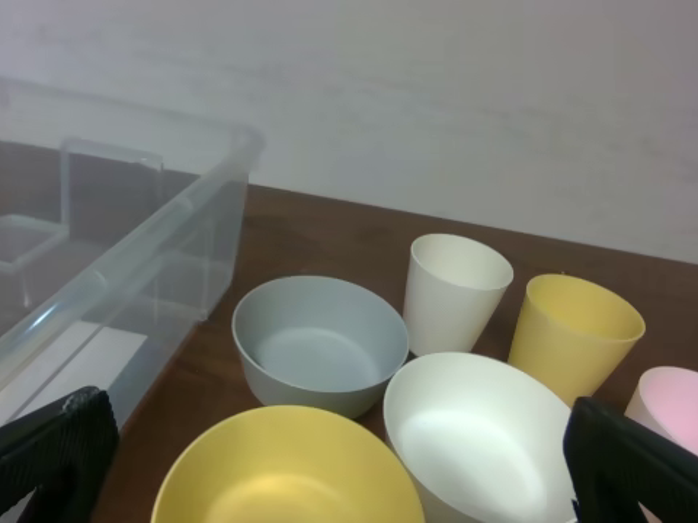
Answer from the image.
To move the yellow cup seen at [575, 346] away from the middle of the image, do I slide it left or right?
(A) left
(B) right
=> B
Stitching this image onto the left end of a panorama, would the white bowl seen at [474, 416] sit nearer the stitch line than the far edge?
(A) yes
(B) no
=> A
Between saying the yellow cup is on the photo's right and saying it is on the photo's left, which is accurate, the first or the second?
(A) the first
(B) the second
=> A
